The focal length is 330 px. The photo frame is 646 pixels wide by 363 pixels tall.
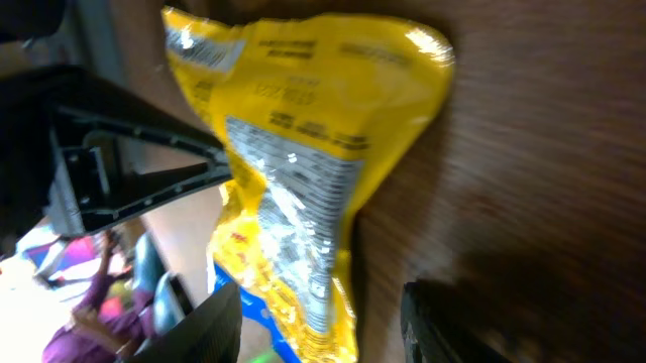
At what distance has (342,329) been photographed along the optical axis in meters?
0.119

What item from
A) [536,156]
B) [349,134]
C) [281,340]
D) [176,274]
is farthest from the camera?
[176,274]

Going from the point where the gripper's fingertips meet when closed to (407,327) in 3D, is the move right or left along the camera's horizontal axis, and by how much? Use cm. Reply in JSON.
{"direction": "right", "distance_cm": 2.4}

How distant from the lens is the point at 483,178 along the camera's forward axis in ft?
0.229

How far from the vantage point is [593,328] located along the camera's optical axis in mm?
61

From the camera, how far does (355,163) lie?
3.30 inches

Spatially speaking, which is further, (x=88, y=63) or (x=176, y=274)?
(x=176, y=274)

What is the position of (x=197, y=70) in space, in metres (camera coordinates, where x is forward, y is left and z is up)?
(0.128, 0.048, 0.043)

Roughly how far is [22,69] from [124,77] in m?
0.282

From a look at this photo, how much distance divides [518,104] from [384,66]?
2.9cm

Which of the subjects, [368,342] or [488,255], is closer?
[488,255]

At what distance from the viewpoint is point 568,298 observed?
6.3cm

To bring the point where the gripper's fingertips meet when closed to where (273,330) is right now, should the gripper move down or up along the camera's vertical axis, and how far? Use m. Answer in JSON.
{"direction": "down", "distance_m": 0.036}

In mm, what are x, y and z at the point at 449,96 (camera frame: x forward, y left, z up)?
(71, -28, 18)

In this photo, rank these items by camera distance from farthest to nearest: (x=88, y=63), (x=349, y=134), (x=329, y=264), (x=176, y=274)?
(x=176, y=274), (x=88, y=63), (x=329, y=264), (x=349, y=134)

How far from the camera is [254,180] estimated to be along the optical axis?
13.2 centimetres

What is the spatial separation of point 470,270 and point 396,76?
0.049 meters

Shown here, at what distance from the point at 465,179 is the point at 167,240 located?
1.693 ft

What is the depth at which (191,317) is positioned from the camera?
2.81 inches

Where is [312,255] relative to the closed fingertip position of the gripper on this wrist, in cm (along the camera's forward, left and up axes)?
(1.5, 0.2, 1.0)

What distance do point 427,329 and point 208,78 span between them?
10.8 centimetres

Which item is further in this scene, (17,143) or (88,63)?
(88,63)

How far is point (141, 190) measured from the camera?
16.6 cm

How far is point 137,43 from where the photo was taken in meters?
0.296

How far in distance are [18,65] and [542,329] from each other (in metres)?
0.226

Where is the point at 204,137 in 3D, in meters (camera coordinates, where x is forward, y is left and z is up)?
(0.163, 0.058, 0.021)

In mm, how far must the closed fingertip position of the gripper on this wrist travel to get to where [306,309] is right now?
33
